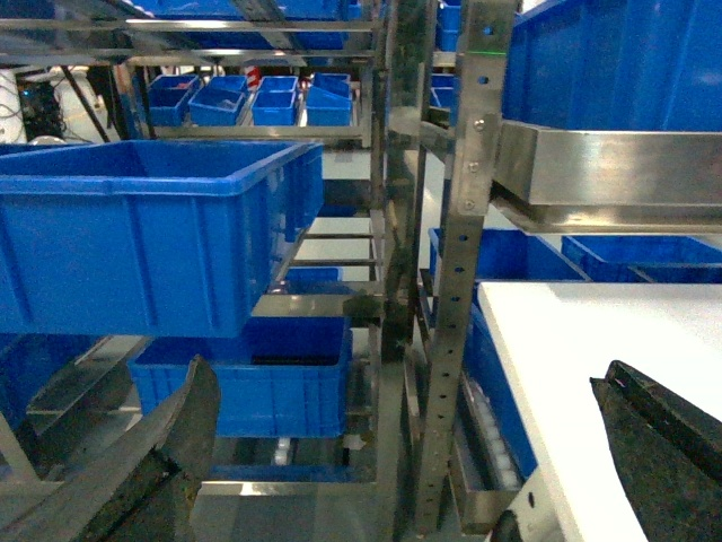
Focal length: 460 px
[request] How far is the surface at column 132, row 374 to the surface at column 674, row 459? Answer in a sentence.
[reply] Between the surface at column 132, row 374 and the surface at column 674, row 459, the distance is 955 millimeters.
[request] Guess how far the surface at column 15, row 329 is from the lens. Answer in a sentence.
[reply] From the lens, the surface at column 15, row 329 is about 481 millimeters away.
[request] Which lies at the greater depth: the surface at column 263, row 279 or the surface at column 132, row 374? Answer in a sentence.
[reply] Ranking the surface at column 263, row 279 and the surface at column 132, row 374 by depth, the farther comes out as the surface at column 132, row 374.
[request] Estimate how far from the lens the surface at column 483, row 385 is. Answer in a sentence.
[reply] The distance between the lens and the surface at column 483, row 385 is 918 millimeters.
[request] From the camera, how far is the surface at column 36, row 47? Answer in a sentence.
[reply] Seen from the camera, the surface at column 36, row 47 lies at a depth of 924 millimeters.
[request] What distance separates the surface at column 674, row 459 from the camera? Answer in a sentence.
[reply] The distance from the camera to the surface at column 674, row 459 is 80 millimeters.
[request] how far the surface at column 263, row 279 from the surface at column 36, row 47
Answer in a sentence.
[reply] A string stretched from the surface at column 263, row 279 to the surface at column 36, row 47 would measure 795 millimeters.
